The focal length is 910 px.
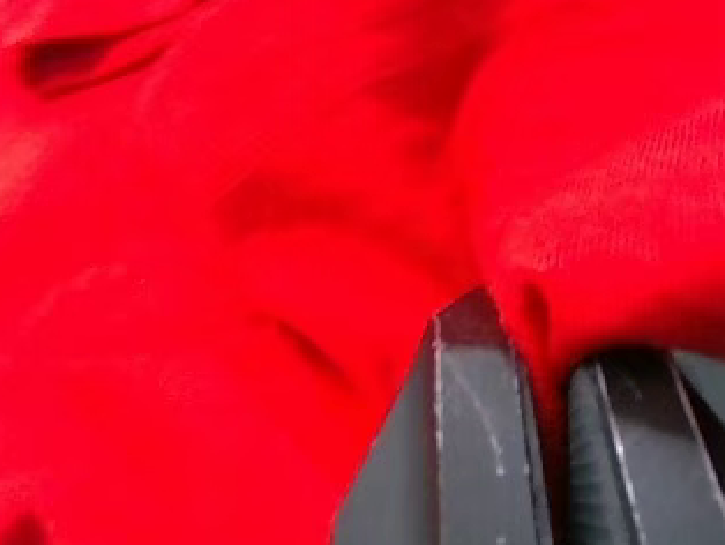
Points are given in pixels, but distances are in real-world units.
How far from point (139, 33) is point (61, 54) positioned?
0.066ft

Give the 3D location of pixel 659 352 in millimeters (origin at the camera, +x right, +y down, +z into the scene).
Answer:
(23, 6, 68)

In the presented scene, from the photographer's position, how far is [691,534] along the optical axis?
0.199 feet

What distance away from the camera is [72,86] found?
16.3cm

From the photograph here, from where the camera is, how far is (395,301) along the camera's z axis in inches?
4.24

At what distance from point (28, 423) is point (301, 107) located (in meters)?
0.060

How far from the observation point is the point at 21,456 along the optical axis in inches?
4.99

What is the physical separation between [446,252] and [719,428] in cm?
4.5

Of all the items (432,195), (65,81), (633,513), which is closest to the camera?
(633,513)

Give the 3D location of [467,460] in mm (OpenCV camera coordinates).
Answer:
(8, 13, 65)

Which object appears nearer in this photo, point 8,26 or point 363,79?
point 363,79

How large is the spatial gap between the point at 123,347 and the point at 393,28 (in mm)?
62

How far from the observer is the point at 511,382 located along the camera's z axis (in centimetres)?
6.8

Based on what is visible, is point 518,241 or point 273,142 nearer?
point 518,241

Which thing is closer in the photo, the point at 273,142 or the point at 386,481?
the point at 386,481

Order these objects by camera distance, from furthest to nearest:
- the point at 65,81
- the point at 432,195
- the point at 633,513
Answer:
1. the point at 65,81
2. the point at 432,195
3. the point at 633,513

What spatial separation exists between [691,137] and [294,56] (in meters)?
0.053

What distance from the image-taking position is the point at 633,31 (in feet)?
0.324

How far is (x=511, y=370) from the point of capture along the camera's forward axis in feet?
0.226

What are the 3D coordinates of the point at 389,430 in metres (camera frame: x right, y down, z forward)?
(0.002, 0.012, 0.068)

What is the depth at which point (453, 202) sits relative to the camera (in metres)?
0.106

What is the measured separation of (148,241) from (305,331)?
0.136ft

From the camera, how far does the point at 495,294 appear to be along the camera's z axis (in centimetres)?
7.4
